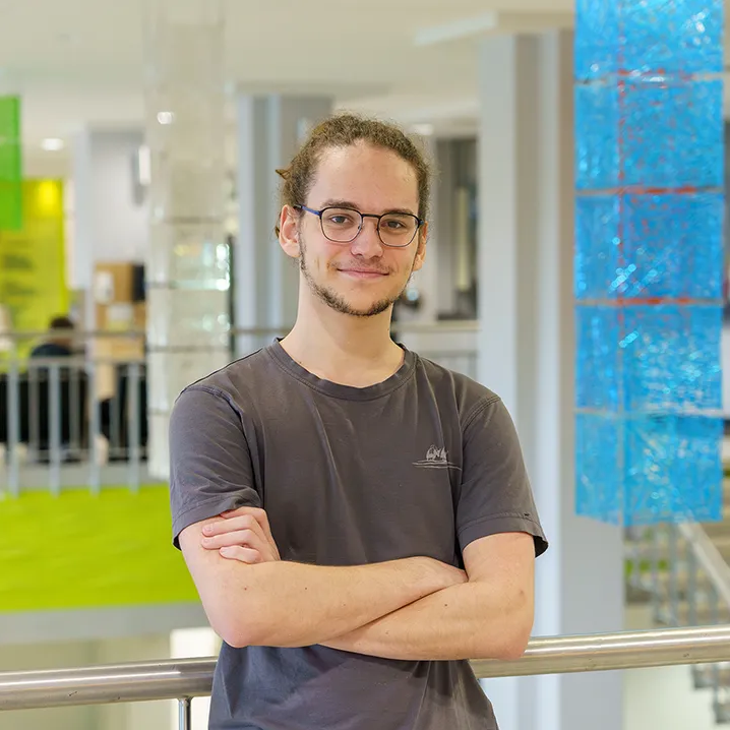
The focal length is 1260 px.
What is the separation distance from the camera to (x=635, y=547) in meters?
9.88

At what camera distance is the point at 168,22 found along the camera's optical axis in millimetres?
6293

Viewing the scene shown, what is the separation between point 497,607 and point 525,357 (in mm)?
5517

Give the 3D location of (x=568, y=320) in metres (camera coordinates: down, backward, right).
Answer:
(-0.25, -7.06, 1.14)

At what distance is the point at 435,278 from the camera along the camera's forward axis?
48.5ft

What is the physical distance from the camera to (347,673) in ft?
5.49

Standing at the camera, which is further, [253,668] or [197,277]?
[197,277]

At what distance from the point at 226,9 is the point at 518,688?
165 inches

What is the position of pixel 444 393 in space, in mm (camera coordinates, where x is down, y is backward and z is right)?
(42, -1839, 116)

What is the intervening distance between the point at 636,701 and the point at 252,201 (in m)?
5.61

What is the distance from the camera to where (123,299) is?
1291cm

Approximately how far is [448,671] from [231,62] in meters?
7.62

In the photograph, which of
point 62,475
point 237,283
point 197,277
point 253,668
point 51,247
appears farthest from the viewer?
point 51,247

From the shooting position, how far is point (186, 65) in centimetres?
635

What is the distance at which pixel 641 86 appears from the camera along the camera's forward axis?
5195mm

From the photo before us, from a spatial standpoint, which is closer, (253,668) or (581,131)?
(253,668)

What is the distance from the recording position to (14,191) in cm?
809

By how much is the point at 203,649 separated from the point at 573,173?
11.7 ft

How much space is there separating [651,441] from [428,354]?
3863 millimetres

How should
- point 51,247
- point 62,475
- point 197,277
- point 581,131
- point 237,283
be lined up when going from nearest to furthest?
point 581,131 < point 197,277 < point 62,475 < point 237,283 < point 51,247

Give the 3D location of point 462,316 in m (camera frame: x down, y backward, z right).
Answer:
(-0.56, -14.63, 1.12)

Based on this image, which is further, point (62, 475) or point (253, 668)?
point (62, 475)

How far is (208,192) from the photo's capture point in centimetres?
661
